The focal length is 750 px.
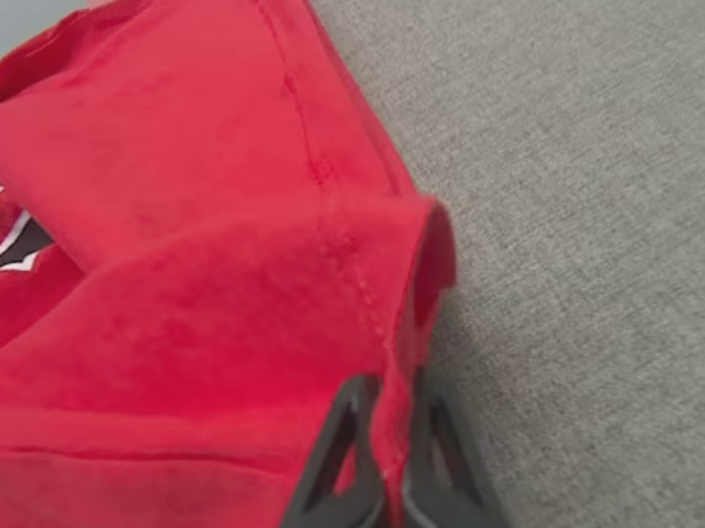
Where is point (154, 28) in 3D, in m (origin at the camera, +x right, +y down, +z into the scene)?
(-0.074, -0.088, 0.293)

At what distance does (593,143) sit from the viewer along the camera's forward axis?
156mm

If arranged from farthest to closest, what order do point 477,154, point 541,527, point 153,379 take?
point 477,154
point 153,379
point 541,527

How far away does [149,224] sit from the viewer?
16.0cm

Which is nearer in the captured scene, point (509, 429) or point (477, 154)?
point (509, 429)

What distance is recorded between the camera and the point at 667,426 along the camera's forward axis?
0.370ft

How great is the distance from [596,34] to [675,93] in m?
0.032

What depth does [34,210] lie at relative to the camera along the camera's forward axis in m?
0.183

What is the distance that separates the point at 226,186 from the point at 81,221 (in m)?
0.032

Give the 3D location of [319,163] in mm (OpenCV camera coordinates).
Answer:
(-8, -23, 179)

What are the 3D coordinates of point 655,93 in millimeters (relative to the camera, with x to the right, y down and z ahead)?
(64, -36, 159)

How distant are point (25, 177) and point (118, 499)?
3.73 inches

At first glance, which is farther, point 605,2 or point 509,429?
point 605,2

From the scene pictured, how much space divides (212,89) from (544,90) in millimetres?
101

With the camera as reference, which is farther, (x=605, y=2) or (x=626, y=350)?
(x=605, y=2)

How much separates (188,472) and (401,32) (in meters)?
0.143

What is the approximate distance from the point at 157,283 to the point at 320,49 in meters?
0.097

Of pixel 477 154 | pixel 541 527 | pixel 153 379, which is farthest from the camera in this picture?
pixel 477 154

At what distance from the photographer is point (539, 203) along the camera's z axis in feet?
0.498

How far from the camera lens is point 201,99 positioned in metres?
0.223

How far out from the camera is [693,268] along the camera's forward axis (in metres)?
0.128

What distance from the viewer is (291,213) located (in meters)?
0.120

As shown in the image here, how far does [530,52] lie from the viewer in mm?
185
